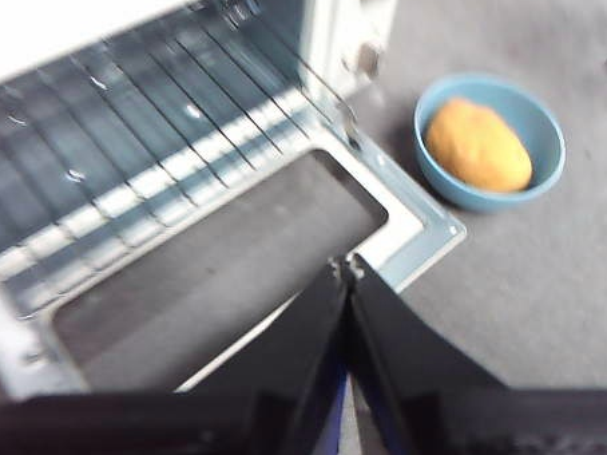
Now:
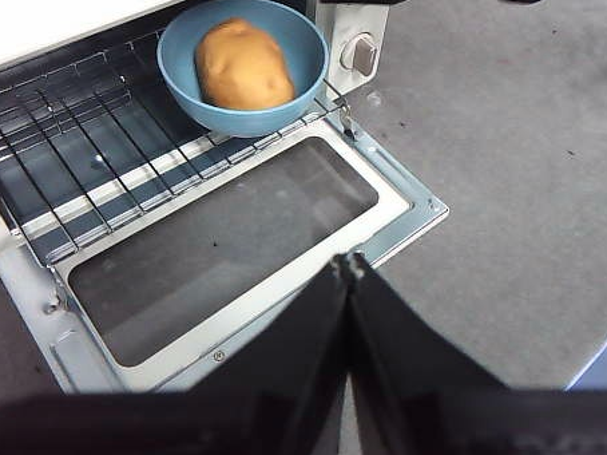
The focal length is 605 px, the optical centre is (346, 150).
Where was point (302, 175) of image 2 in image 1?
[305, 194]
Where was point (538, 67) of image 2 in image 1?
[549, 60]
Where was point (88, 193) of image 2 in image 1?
[66, 222]
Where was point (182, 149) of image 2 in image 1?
[166, 166]
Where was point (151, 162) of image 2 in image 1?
[132, 182]
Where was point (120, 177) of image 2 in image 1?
[100, 201]
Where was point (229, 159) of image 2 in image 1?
[222, 180]
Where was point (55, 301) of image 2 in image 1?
[36, 350]
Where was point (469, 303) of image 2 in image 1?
[489, 331]
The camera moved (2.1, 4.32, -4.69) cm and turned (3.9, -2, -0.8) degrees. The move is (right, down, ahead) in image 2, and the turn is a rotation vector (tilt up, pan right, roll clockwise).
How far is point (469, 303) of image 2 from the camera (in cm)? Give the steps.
Match in image 1: (489, 331)
Lens distortion: small
With the camera's turn undone = (489, 331) rotated by (-3.9, 2, 0.8) degrees = (512, 381)
Shift in y = 381 - 303 = 78 px
Pixels from centre = 381 - 150 = 231 px
Depth = (focal length · move down - pixels from centre · move ahead) / shift = (605 · 4.32 - 231 · (-4.69)) / 78 = (2613.6 - (-1083.39)) / 78 = 3696.99 / 78 = 47.4 cm
